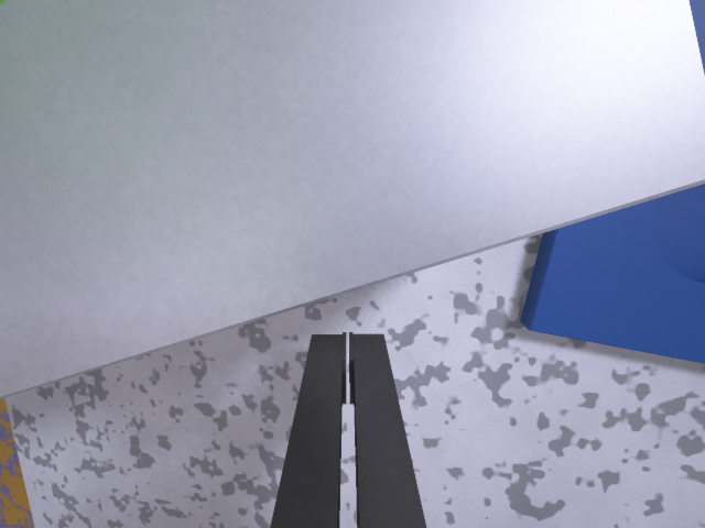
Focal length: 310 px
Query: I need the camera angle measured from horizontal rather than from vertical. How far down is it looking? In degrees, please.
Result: 76
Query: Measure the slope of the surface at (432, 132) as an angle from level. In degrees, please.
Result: 0
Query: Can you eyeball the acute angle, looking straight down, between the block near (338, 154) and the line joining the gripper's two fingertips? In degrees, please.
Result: 20
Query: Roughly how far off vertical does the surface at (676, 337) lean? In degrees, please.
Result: 90
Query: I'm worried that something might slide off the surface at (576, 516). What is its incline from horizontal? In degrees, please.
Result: 0
